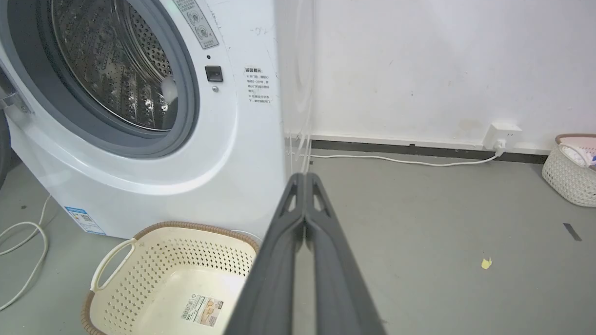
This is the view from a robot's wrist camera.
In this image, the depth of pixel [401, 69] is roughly 762 millimetres.
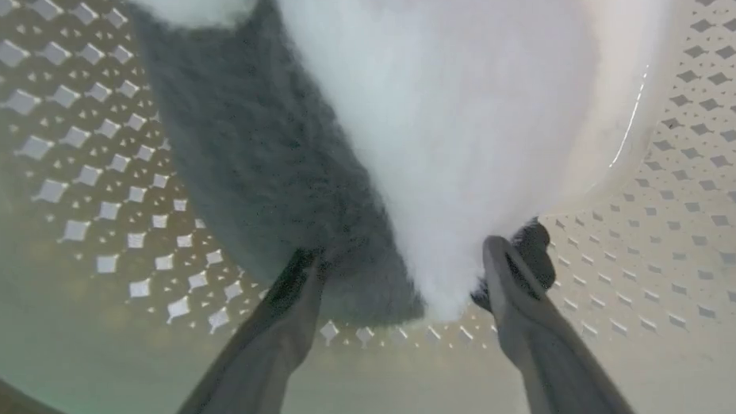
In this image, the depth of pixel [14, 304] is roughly 99 millimetres.
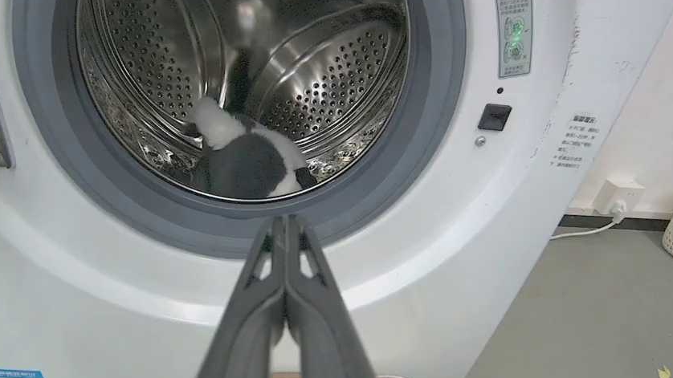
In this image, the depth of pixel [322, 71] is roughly 690 millimetres.
